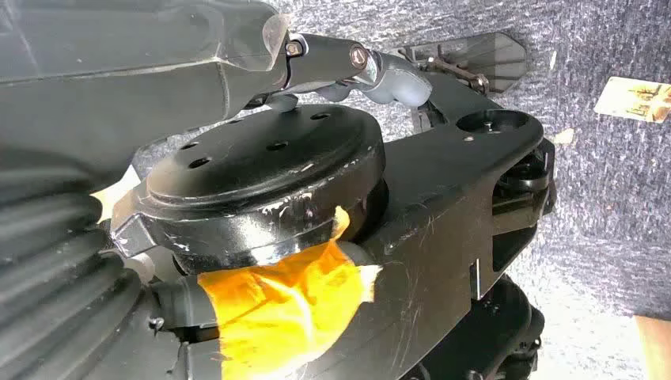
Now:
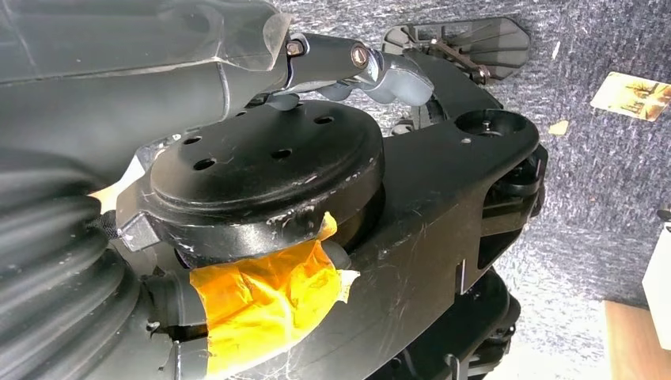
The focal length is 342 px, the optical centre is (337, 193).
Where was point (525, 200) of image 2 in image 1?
[535, 196]
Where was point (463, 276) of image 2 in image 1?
[478, 279]
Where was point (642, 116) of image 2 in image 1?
[649, 119]
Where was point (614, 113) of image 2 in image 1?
[620, 118]
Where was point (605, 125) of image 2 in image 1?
[612, 130]
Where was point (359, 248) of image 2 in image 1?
[364, 242]
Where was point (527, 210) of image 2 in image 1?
[539, 205]
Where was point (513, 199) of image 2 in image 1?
[523, 195]
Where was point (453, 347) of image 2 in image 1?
[475, 363]
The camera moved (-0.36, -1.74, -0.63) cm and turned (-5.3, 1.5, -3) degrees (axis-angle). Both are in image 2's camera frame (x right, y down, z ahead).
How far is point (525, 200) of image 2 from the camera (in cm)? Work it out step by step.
Same point in image 1: (535, 196)
Lens distortion: small
Without the rotation = (535, 196) rotated by (5.3, -1.5, 3) degrees = (524, 175)
Disparity in y = 175 - 200 = -25 px
Pixels from centre = 175 - 193 = -18 px
Depth = (focal length * move down - pixels from centre * move ahead) / disparity = (342 * (-1.74) - (-18) * (-0.63)) / (-25) = (-595.08 - 11.34) / (-25) = -606.42 / (-25) = 24.3 cm
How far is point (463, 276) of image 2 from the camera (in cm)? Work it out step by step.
Same point in image 1: (478, 279)
Lens distortion: small
Without the rotation = (478, 279) rotated by (5.3, -1.5, 3) degrees = (461, 252)
Disparity in y = 252 - 276 = -24 px
Pixels from centre = 252 - 193 = 59 px
Depth = (focal length * move down - pixels from centre * move ahead) / disparity = (342 * (-1.74) - 59 * (-0.63)) / (-24) = (-595.08 - (-37.17)) / (-24) = -557.91 / (-24) = 23.2 cm
